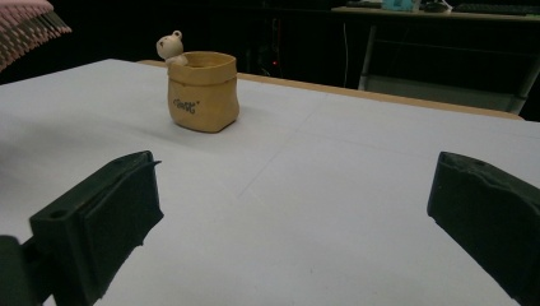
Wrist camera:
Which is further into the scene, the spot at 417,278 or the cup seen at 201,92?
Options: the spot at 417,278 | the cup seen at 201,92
the cup seen at 201,92
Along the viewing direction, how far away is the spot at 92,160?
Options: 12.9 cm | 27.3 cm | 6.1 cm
27.3 cm
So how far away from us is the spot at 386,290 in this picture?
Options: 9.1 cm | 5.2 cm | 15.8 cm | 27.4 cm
15.8 cm
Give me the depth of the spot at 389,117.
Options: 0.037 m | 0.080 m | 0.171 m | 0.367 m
0.367 m
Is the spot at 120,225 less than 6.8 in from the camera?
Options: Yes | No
Yes
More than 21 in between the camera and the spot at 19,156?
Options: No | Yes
No
